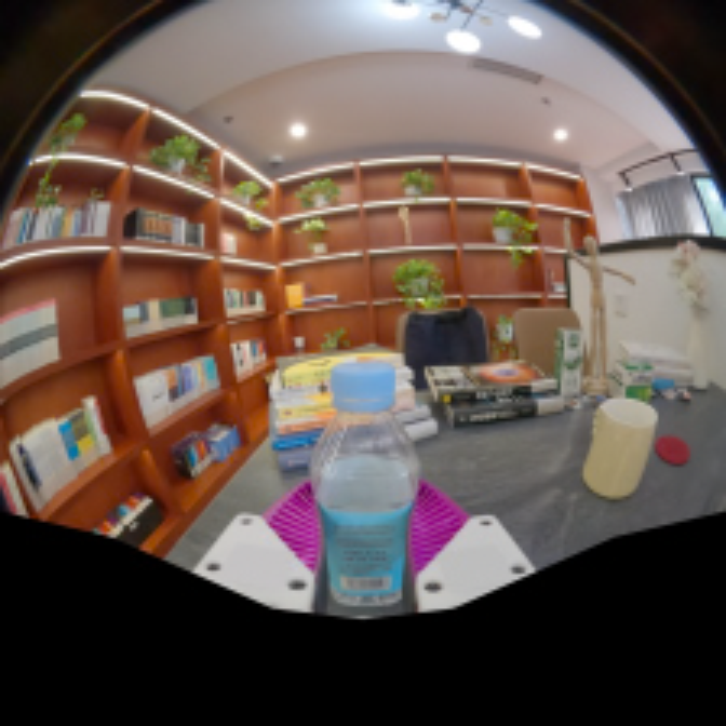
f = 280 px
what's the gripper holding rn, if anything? It looks to be holding a clear plastic bottle with a blue cap between its purple fingers.
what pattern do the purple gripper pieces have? They have a ribbed pattern of thin parallel lines or slots.
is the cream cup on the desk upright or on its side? The cream cup is standing upright.
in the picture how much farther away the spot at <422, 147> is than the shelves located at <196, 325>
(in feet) 1.9 ft
